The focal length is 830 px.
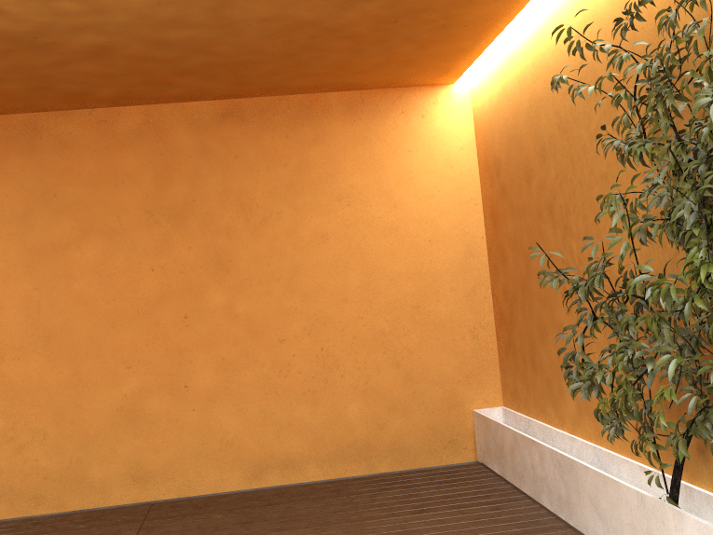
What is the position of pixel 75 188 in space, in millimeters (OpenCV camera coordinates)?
(-2134, -597, 6231)

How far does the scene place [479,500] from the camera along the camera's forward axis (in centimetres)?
529

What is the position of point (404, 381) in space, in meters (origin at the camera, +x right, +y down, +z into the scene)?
(0.38, 0.89, 6.48)

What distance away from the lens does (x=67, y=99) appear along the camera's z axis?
5933 mm

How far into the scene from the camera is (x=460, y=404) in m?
6.53

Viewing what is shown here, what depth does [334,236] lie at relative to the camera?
21.2 feet

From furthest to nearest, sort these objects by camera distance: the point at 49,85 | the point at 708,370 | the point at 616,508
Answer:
the point at 49,85 > the point at 616,508 > the point at 708,370

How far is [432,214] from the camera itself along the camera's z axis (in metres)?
6.56

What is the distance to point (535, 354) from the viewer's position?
5.70 meters

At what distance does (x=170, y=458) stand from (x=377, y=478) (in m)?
1.57

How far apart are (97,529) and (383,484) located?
1989mm

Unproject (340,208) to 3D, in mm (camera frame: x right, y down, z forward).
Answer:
(-125, -464, 6474)

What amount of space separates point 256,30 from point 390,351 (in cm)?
276

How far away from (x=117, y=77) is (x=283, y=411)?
2.73 m

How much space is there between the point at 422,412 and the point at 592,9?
133 inches

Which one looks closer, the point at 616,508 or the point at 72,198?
the point at 616,508

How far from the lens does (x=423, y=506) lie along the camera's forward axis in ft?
17.4

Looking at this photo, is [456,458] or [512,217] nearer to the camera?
[512,217]

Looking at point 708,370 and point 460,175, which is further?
point 460,175

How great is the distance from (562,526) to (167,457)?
3.04m

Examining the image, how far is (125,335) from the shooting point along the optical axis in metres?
6.23

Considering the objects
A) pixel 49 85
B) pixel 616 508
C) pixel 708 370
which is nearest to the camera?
pixel 708 370

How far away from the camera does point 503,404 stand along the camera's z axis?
6556 mm
